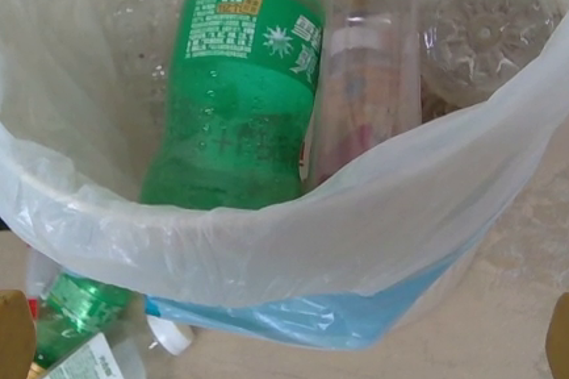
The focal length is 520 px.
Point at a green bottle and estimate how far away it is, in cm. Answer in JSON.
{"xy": [230, 79], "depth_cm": 18.8}
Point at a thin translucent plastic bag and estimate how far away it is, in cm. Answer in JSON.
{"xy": [301, 237], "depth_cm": 14.1}
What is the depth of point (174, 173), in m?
0.185
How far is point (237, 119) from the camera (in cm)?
18.7
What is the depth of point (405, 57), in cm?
20.1
